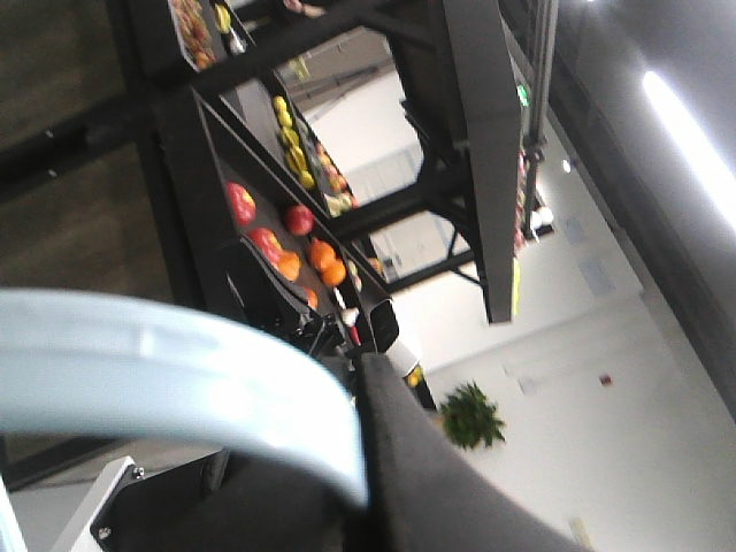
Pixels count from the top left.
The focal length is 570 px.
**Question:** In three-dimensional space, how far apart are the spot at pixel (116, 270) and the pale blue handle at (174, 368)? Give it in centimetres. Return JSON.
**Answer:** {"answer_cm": 132.4}

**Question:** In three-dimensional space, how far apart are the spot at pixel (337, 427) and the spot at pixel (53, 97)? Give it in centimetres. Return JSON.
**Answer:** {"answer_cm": 165.3}

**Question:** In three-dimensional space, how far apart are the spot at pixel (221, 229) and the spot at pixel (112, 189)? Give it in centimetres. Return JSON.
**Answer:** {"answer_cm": 35.8}

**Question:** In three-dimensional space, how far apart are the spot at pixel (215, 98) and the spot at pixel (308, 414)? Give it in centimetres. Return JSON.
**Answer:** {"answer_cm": 135.6}

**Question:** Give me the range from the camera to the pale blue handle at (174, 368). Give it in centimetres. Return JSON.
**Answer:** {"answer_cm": 6.2}

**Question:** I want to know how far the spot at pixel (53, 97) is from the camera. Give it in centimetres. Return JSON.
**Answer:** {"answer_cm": 148.3}

